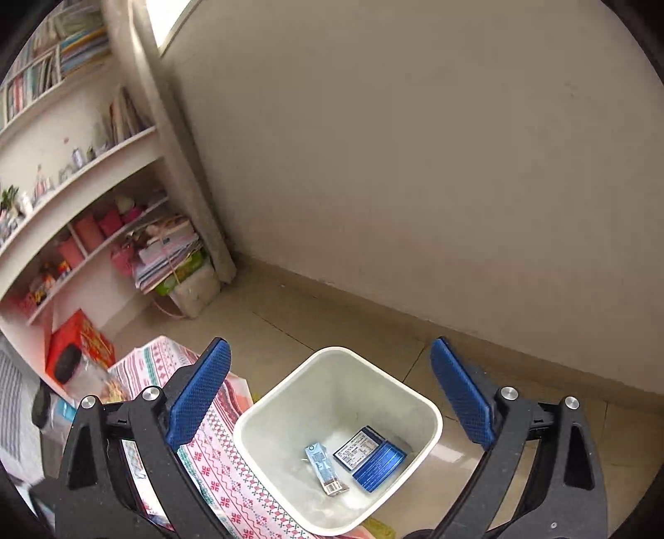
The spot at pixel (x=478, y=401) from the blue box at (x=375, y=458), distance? roughly 44.8 centimetres
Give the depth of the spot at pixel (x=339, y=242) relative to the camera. roughly 62.5 centimetres
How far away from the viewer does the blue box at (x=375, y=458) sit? roughly 38.1 centimetres
